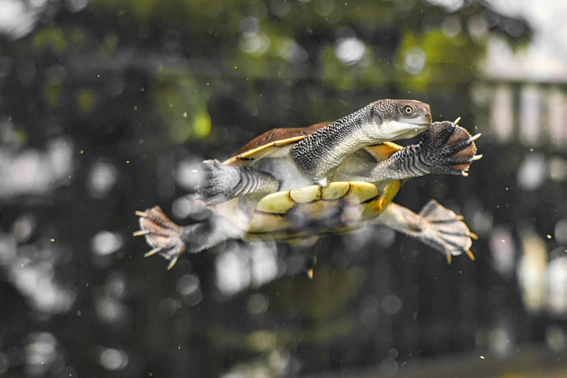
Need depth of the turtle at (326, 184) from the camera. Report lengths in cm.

About 26.5cm

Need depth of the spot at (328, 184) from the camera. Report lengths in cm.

About 26.5cm

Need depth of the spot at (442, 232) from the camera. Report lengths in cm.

About 37.2cm

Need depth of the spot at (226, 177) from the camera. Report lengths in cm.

About 24.8cm

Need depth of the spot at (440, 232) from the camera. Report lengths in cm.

About 37.2cm

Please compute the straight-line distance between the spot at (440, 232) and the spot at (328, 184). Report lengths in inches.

About 6.2in

